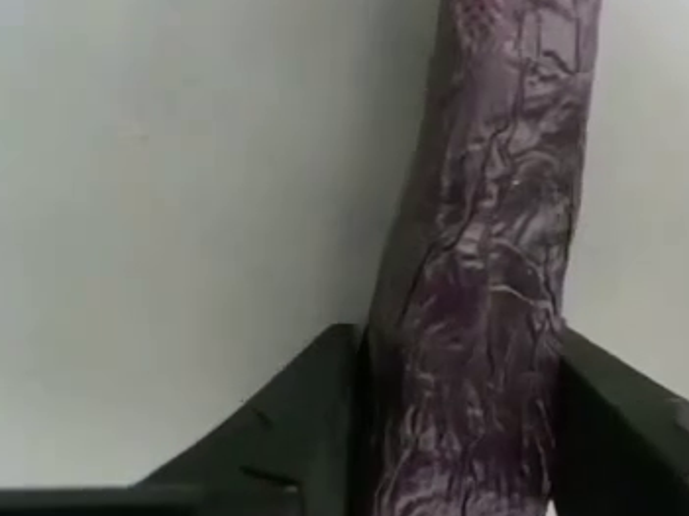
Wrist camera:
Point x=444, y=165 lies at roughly 8.2 centimeters from the camera.
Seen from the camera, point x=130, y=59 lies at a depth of 9.6 centimeters.
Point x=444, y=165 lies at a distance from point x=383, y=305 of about 2.1 centimeters.
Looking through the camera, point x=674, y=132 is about 9.9 centimeters away.
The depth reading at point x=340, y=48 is 9.5 centimeters.
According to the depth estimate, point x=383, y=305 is 8.8 centimeters from the camera.
